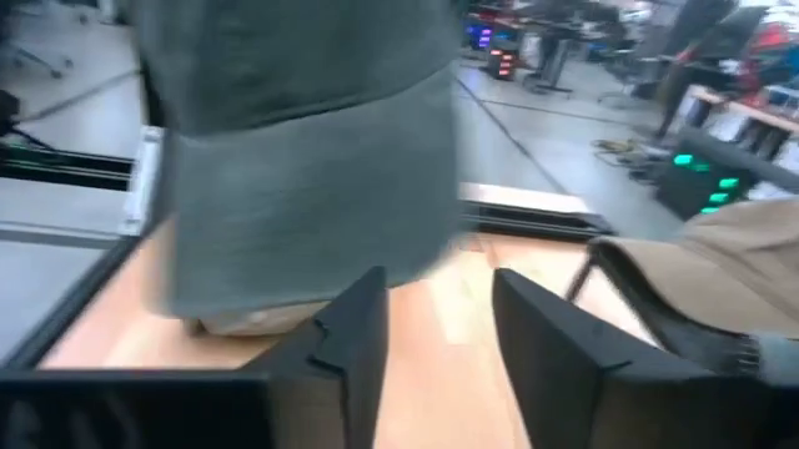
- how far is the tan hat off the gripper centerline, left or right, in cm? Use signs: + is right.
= +25.5
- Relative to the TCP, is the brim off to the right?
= yes
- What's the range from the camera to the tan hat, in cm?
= 32.7
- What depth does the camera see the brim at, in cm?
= 31.6
